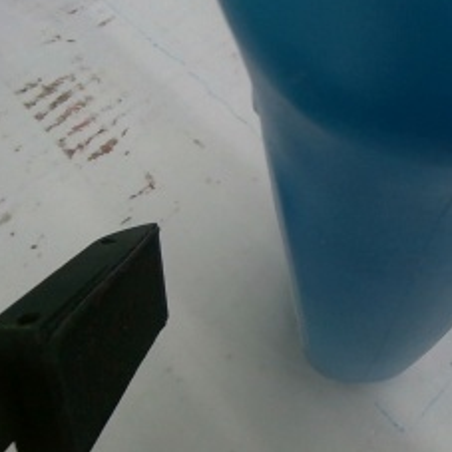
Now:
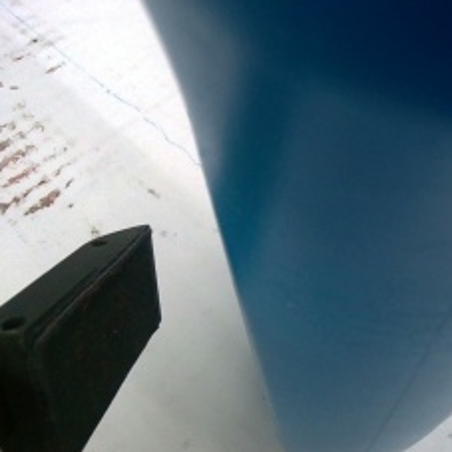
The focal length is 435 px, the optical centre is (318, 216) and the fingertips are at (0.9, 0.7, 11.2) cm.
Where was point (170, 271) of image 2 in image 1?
[214, 214]
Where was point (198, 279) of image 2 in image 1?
[238, 222]
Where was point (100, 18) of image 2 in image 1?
out of view
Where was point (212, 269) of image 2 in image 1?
[253, 214]
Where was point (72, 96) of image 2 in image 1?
[123, 49]
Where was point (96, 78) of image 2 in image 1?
[144, 32]
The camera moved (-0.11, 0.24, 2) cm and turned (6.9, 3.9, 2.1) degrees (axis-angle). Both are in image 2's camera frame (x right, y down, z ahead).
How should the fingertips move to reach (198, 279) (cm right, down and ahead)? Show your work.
In image 1: (238, 222)
Lens distortion: small
Without the rotation = (238, 222) rotated by (-6.9, -3.9, -2.1) degrees = (207, 279)
Parallax in x = 207 − 198 = 9 px, too small to triangulate
Depth ≈ 17.5 cm
Right of the camera = (x − centre x) × depth ÷ focal length = (198 − 318) × 17.5 ÷ 435 = -4.8 cm
Down from the camera = (y − centre y) × depth ÷ focal length = (279 − 216) × 17.5 ÷ 435 = 2.5 cm
From the fingertips = (right, down, depth) − fingertips = (-4.8, 2.5, 17.5) − (0.9, 0.7, 11.2) = (-5.7, 1.8, 6.3) cm
If I closed now, would that point be between the fingertips? no
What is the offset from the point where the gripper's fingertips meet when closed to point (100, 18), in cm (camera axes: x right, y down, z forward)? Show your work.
In image 1: out of view, so can't triangulate
Depth ≈ 27.1 cm
Right of the camera ≈ -13.7 cm
Down from the camera ≈ -12.5 cm
From the fingertips = (right, down, depth) − fingertips = (-13.7, -12.5, 27.1) − (0.9, 0.7, 11.2) = (-14.6, -13.2, 15.9) cm
If I closed now, would that point be between the fingertips? no
